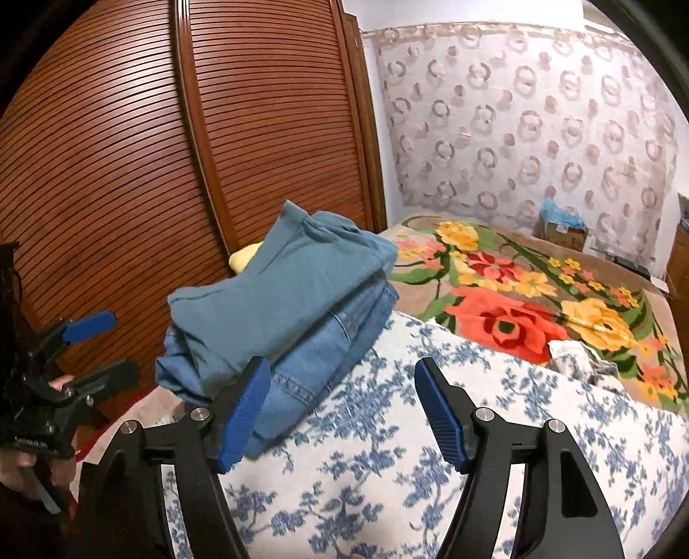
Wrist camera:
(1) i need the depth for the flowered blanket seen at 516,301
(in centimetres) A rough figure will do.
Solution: ~64 centimetres.
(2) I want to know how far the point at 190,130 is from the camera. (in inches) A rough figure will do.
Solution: ~26 inches.
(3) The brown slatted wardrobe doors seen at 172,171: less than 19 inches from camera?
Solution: No.
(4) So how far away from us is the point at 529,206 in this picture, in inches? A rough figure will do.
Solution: ~53 inches.
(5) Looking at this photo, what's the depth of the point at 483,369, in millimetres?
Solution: ~208 millimetres.
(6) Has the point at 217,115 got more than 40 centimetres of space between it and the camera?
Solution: Yes.
